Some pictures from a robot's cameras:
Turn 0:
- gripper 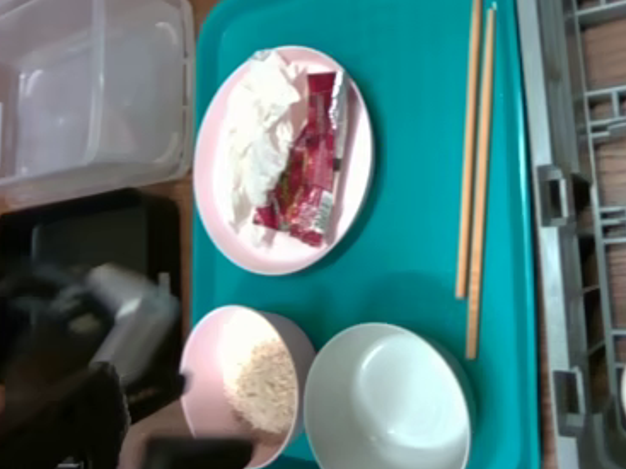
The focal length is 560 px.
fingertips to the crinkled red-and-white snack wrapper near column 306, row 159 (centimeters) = 33.8
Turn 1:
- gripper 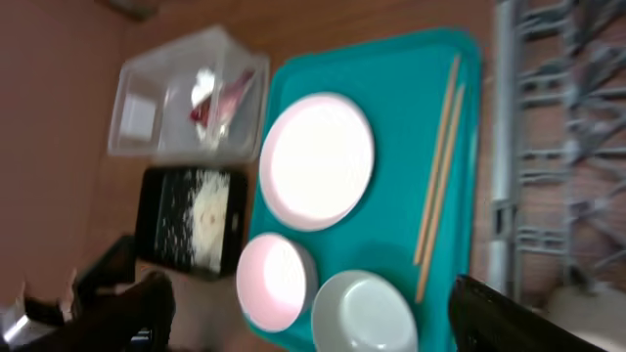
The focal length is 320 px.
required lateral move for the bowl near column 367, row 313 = right
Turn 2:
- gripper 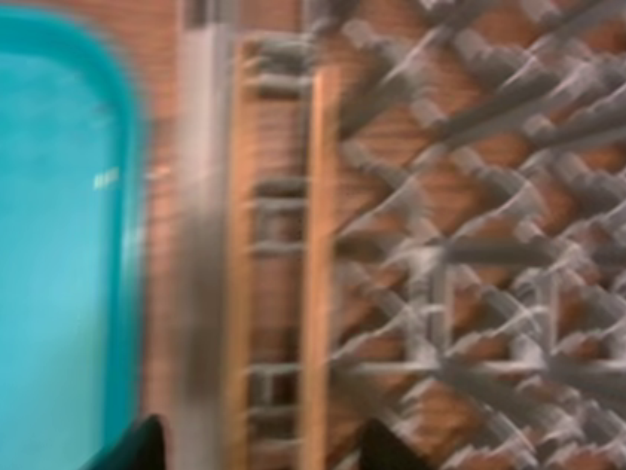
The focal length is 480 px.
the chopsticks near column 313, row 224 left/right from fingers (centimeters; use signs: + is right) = 2.2
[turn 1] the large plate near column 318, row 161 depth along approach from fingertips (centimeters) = 33.7
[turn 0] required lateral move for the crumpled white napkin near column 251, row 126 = left
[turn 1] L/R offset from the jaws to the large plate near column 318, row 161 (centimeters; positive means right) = 0.9
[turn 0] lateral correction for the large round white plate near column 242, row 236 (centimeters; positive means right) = -12.1
